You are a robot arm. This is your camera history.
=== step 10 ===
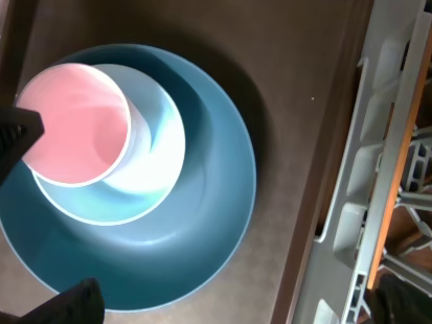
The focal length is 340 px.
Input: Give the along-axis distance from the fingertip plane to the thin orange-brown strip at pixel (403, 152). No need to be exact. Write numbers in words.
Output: twelve centimetres
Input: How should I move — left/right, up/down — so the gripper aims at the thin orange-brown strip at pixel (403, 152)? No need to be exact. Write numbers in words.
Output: right: ten centimetres; up: zero centimetres
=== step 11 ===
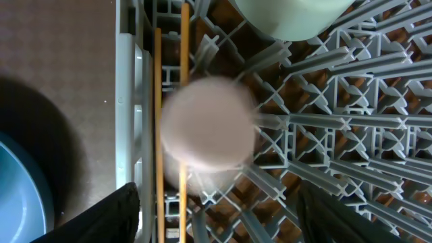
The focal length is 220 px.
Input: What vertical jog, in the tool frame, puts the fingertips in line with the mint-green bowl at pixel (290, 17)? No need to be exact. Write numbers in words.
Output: up: seven centimetres
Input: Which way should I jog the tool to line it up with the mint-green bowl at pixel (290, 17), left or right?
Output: right
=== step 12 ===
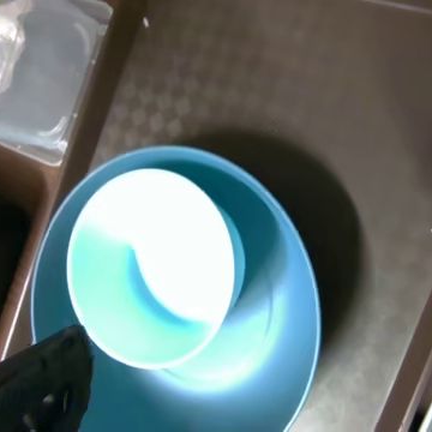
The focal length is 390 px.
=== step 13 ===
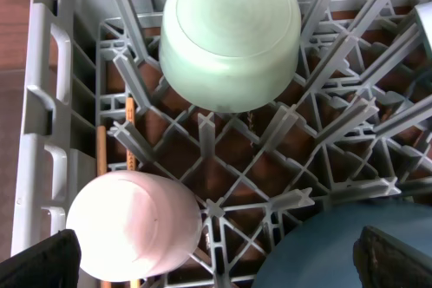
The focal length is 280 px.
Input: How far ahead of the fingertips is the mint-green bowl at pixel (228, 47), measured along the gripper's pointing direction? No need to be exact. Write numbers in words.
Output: thirteen centimetres
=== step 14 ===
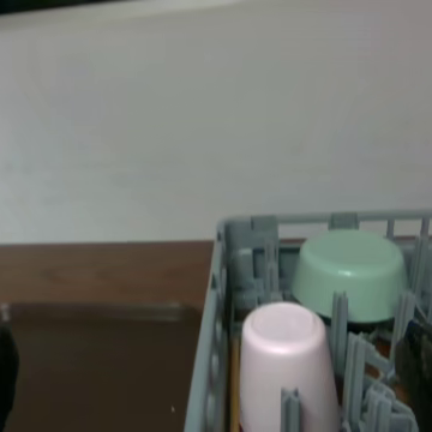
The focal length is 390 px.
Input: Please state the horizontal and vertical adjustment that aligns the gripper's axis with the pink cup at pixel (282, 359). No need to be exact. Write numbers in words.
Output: right: five centimetres; down: twelve centimetres
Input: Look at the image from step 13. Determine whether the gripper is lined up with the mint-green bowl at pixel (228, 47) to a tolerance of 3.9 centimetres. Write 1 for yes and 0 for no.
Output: 0
